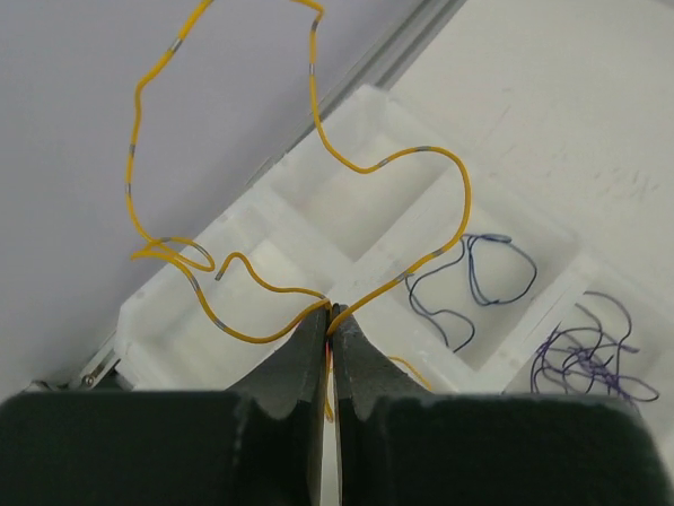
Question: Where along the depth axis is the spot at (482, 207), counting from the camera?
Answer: 435 millimetres

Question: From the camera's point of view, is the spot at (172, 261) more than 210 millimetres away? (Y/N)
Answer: Y

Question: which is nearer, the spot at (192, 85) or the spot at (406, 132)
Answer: the spot at (192, 85)

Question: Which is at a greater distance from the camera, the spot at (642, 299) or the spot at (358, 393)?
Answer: the spot at (642, 299)

